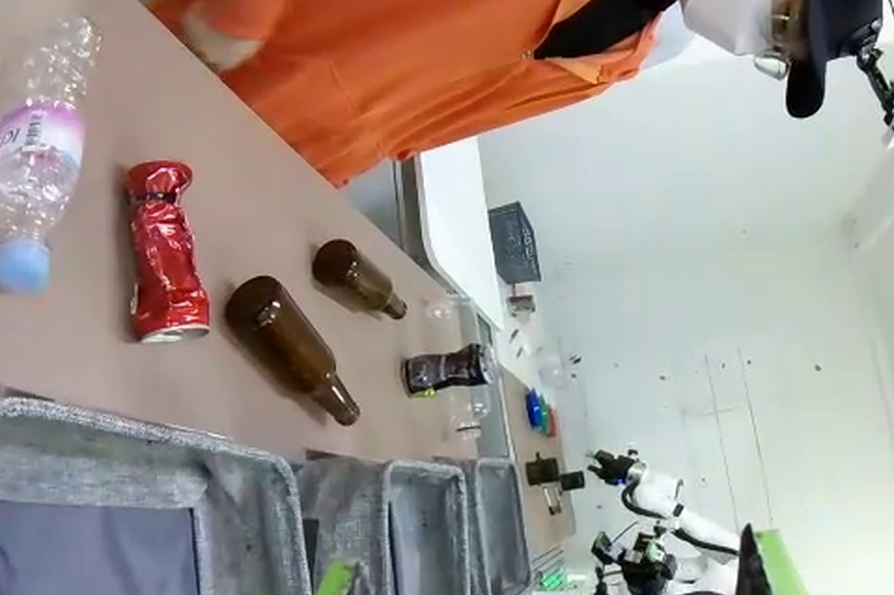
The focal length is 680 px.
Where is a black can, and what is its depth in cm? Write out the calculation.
Location: (445, 372)
Edge pixels: (401, 377), (492, 362)
Size in the image = sqrt((492 - 401)^2 + (377 - 362)^2) = 92 px
Real size: about 13.3 cm
Distance from the camera = focal length * real size / size in the image = 680 * 13.3 / 92 = 98.3 cm
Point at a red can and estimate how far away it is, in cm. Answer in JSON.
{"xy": [165, 250], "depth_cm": 40.3}
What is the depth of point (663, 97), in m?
2.442
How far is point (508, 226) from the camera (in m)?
2.210
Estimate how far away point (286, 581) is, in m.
0.442
